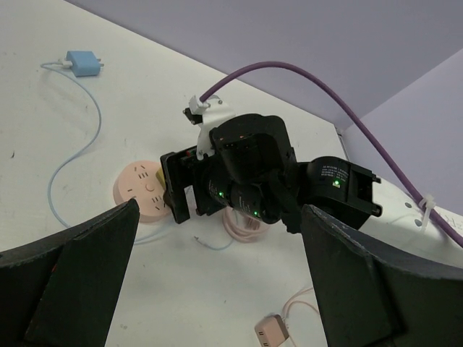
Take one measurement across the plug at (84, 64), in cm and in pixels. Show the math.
Actual size ≈ 4.5 cm
Edge pixels: (84, 51), (84, 76)
Apparent size = 76 − 51 = 25 px
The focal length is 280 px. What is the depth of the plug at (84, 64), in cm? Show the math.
Distance from the camera = focal length × actual size ÷ apparent size = 280 × 4.5 ÷ 25 = 50.4 cm
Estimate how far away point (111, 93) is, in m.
0.540
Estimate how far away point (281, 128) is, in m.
0.276
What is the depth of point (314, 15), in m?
0.669
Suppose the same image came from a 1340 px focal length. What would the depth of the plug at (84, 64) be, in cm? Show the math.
Distance from the camera = focal length × actual size ÷ apparent size = 1340 × 4.5 ÷ 25 = 241.2 cm
